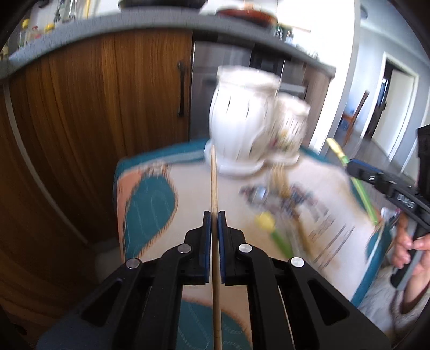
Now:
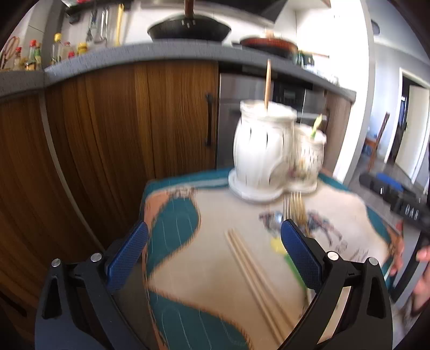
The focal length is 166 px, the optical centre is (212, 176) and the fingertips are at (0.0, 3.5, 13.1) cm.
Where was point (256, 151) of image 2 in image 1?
[236, 121]
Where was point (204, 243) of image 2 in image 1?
[183, 224]
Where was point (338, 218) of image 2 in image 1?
[323, 191]
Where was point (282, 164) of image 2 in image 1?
[263, 135]
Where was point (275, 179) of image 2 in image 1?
[256, 150]
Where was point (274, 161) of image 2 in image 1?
[255, 132]
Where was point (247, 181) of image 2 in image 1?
[226, 153]
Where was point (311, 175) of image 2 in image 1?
[293, 146]
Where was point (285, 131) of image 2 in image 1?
[267, 99]
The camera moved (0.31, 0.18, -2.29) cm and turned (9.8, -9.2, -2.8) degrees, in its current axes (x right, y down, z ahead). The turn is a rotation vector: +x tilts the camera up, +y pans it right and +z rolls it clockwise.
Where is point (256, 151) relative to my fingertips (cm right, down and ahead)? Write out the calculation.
Same point in image 1: (236, 121)
Lens distortion: small
Corrected for the turn = (236, 121) rotated by (-9.8, 9.2, 2.8) degrees = (265, 152)
Disparity in x = 265 - 256 = 9 px, too small to triangulate
Depth ≈ 21.4 cm
Right of the camera ≈ 5.9 cm
Down from the camera ≈ -3.4 cm
From the fingertips = (right, down, depth) - fingertips = (5.9, -3.4, 21.4) - (0.0, 3.5, 13.1) = (5.9, -6.9, 8.3) cm
Between the fingers? no
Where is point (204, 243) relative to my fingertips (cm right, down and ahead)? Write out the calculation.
Same point in image 1: (183, 224)
Lens distortion: too large to triangulate
Depth ≈ 20.3 cm
Right of the camera ≈ -1.1 cm
Down from the camera ≈ 8.7 cm
From the fingertips = (right, down, depth) - fingertips = (-1.1, 8.7, 20.3) - (0.0, 3.5, 13.1) = (-1.1, 5.2, 7.2) cm
Between the fingers? no
